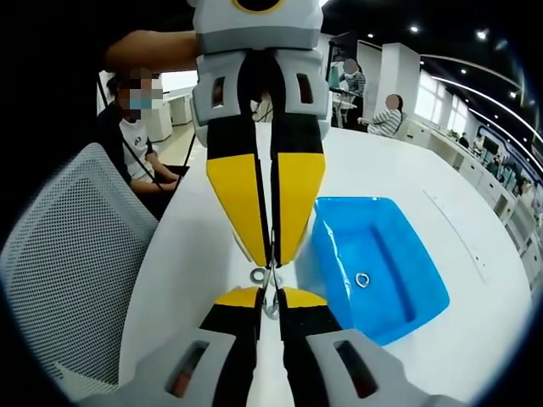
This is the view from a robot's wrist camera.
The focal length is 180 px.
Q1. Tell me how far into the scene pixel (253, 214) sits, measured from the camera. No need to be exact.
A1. I'd estimate 7 centimetres.

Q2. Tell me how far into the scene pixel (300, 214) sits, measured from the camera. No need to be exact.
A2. I'd estimate 7 centimetres.

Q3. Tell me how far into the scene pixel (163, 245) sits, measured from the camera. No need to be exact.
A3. I'd estimate 20 centimetres.

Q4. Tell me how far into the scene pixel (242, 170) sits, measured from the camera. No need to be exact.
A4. I'd estimate 7 centimetres.

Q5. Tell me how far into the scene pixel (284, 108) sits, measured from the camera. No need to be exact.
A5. I'd estimate 8 centimetres.

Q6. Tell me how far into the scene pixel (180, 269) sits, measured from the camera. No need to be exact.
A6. I'd estimate 18 centimetres.

